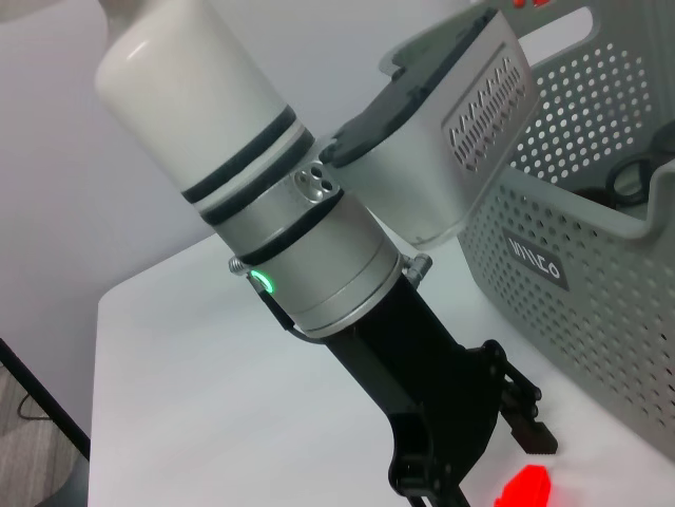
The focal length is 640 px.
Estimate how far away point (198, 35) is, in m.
0.23
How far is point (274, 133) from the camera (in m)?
0.24
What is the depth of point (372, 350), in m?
0.27
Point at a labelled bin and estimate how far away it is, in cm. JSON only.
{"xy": [592, 211], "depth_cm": 26.2}
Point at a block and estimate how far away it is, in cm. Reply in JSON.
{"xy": [525, 488], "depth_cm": 33.6}
